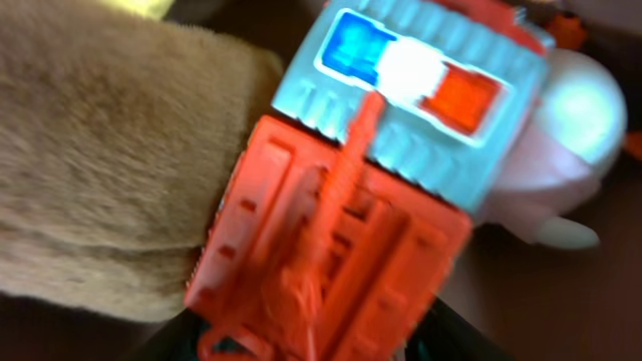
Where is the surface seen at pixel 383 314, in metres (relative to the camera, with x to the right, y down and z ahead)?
(0.012, 0.026, 0.064)

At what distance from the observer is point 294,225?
2.59 inches

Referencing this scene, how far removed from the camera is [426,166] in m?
0.063

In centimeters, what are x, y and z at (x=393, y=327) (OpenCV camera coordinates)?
(1.4, 2.9, 6.4)

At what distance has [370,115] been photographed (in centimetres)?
6.2

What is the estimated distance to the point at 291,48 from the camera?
4.77 inches

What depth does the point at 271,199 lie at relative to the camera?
2.60 inches

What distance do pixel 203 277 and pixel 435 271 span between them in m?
0.048

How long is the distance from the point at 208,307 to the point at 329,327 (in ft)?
0.089

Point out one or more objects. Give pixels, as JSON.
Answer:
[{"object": "tan plush toy", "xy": [101, 150]}, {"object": "white toy", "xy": [577, 100]}]

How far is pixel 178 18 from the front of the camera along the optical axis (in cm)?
11.7

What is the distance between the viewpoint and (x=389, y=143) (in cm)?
6.3

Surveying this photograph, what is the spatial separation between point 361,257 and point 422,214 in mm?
14

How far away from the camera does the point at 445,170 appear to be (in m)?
0.063
